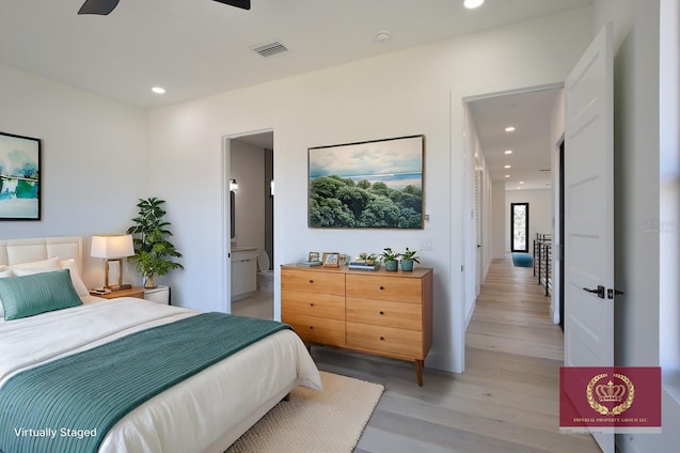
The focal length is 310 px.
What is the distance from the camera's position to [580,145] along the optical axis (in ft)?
6.93

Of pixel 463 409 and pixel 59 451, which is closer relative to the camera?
pixel 59 451

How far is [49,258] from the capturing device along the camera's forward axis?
3276 millimetres

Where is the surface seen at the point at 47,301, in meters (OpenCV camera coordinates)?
(-2.34, 0.60, 2.50)

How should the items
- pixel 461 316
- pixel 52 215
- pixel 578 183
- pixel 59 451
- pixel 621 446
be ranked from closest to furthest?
pixel 59 451 < pixel 621 446 < pixel 578 183 < pixel 461 316 < pixel 52 215

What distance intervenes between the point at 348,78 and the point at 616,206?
2.49 metres

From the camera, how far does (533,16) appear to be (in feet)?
8.12

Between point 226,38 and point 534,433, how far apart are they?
3.79m

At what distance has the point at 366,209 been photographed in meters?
3.10

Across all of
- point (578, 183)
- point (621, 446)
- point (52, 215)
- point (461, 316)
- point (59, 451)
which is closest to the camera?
point (59, 451)

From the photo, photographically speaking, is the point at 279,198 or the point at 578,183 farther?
the point at 279,198

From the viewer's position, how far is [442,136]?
9.20ft

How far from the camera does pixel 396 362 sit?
117 inches

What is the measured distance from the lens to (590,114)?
1.95m

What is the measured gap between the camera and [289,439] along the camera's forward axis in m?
1.88

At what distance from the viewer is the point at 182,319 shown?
2329 millimetres

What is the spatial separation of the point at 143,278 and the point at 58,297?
1.81 metres

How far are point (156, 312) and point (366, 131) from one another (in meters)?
2.46

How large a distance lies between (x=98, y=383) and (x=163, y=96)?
3752mm

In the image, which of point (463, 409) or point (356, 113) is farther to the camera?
point (356, 113)

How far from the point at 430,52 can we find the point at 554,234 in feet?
10.5

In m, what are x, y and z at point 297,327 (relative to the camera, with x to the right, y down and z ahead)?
(-0.40, 0.95, 2.94)

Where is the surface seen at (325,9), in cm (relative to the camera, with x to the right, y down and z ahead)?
(-11, -166, 238)
